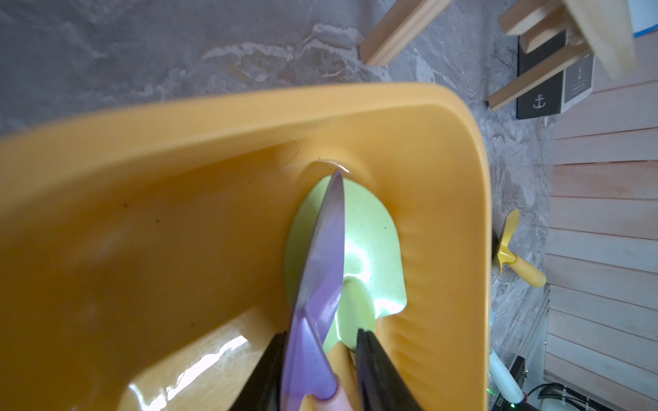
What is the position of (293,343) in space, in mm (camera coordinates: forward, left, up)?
(72, 9, -39)

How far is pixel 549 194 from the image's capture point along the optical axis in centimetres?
45.8

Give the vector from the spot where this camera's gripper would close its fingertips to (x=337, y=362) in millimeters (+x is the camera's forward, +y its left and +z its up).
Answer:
(49, -9, -38)

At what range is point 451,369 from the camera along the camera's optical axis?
5.33 inches

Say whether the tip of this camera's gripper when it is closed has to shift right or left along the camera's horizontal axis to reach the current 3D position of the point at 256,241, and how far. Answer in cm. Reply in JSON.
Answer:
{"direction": "left", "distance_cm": 3.1}

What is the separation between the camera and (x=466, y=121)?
8.1 centimetres

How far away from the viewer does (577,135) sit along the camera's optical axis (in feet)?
1.449

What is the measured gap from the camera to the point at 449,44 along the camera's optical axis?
0.610 ft

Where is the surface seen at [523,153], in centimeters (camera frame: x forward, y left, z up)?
(33.0, -28.8, 7.6)

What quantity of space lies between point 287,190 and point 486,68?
0.814 feet

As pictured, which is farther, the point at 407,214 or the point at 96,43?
the point at 407,214

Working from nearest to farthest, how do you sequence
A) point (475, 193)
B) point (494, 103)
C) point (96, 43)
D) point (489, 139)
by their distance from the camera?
1. point (96, 43)
2. point (475, 193)
3. point (494, 103)
4. point (489, 139)

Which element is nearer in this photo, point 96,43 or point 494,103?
point 96,43

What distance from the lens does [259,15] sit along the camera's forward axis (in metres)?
0.099

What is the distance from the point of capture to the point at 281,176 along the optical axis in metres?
0.108

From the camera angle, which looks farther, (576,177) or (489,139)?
(576,177)

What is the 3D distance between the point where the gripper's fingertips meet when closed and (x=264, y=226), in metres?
0.052

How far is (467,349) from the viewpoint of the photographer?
0.124 meters

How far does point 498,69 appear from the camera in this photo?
0.245 m

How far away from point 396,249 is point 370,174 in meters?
0.046

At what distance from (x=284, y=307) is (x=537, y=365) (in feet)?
2.582

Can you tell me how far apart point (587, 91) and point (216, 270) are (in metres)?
0.518

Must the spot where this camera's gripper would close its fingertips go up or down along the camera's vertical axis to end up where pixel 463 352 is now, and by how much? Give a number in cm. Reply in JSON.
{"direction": "down", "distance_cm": 2.3}

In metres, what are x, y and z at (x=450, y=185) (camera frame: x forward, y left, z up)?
(0.102, -0.057, 0.010)

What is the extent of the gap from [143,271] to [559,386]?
956mm

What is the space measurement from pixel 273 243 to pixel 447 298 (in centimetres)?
9.7

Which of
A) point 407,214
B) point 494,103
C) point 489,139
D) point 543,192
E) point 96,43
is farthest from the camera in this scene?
point 543,192
